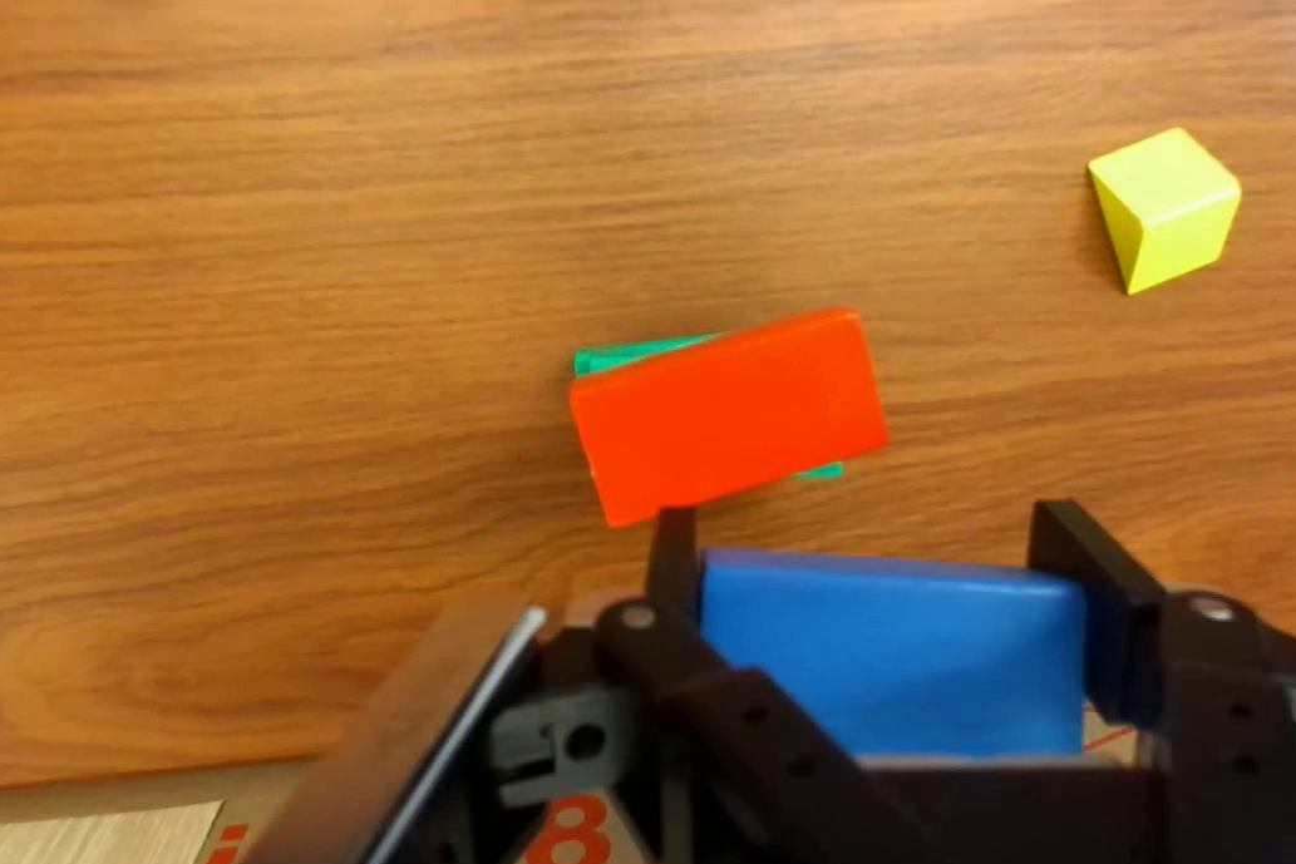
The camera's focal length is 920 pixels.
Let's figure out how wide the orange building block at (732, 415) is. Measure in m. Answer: About 0.031m across.
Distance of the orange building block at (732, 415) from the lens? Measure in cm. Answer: 18.3cm.
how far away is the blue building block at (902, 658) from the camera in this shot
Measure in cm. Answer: It's about 14.1cm away.
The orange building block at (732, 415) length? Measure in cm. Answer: It measures roughly 6.0cm.
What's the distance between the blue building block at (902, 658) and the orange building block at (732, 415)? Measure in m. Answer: I'd say 0.063m.
